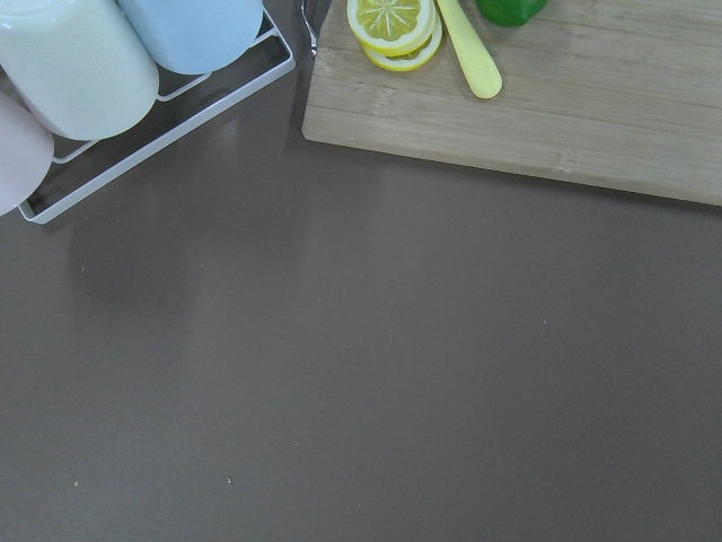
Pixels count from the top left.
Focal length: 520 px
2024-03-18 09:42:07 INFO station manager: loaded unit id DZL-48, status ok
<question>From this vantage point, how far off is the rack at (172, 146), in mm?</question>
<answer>Estimated at 393 millimeters.</answer>
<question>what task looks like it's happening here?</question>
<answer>maybe kitchen prep, nothing clearly underway</answer>
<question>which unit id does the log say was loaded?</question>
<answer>the log says unit id DZL-48 was loaded.</answer>
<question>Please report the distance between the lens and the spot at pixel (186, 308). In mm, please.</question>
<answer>382 millimeters from the camera.</answer>
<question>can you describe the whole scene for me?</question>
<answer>it's a mostly bare dark grey surface seen from above. a rack holding pale pink, white and blue cup-like items sits at the top left, and a wooden board at the top right has lemon slices, a yellow handle and something green on it.</answer>
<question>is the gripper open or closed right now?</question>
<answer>can't tell, since no gripper fingers are clearly in view.</answer>
